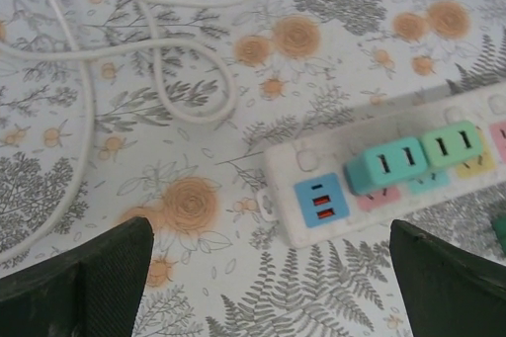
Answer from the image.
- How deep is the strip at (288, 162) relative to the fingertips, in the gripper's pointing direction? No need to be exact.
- 0.11 meters.
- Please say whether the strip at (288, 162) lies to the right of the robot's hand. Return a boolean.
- True
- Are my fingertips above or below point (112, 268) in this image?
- Above.
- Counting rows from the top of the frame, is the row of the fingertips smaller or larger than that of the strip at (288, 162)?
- Larger.
